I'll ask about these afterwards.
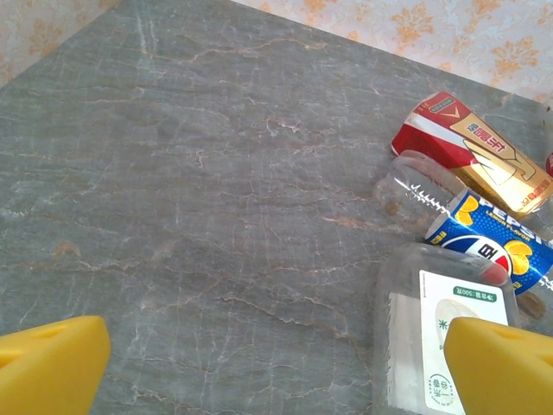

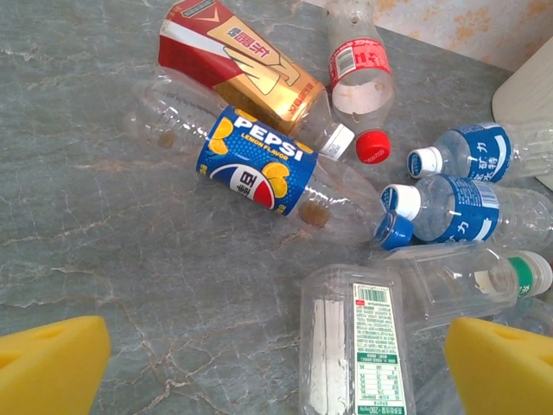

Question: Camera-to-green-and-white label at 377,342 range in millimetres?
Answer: About 196 mm from the camera.

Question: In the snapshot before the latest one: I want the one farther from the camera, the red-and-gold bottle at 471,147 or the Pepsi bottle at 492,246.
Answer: That's the red-and-gold bottle.

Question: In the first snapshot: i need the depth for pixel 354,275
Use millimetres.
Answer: Somewhere near 287 mm.

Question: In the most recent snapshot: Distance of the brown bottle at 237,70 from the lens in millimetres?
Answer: Close to 269 mm.

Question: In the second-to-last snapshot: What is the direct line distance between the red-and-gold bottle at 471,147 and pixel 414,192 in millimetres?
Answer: About 81 mm apart.

